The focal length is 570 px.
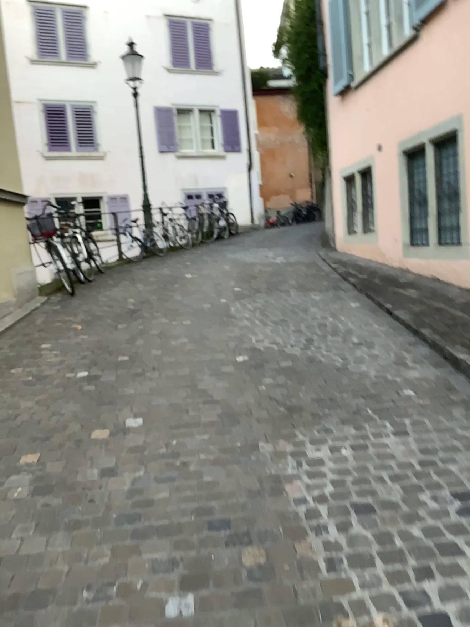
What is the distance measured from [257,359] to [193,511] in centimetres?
197

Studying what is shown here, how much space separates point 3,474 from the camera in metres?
2.73

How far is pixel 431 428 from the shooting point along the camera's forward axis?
9.68 feet

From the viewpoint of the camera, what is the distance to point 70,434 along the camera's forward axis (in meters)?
3.11

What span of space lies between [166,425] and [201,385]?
2.09 ft

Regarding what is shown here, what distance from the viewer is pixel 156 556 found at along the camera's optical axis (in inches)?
82.4

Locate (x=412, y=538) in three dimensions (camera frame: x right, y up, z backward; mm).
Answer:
(644, -814, -2113)

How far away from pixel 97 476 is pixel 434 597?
151cm

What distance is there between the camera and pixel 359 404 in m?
3.32

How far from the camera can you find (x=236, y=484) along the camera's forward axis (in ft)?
8.34

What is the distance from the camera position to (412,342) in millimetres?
4432

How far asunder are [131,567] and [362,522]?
872 millimetres

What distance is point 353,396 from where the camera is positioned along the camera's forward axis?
136 inches

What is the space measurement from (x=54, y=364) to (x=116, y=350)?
496mm

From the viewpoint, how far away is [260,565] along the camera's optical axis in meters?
2.02

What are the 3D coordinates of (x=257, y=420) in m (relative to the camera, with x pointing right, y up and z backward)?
(0.13, -0.59, -3.20)

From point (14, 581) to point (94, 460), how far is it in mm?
827

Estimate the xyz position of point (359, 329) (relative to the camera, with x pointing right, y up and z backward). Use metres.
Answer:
(1.03, -0.13, -4.75)
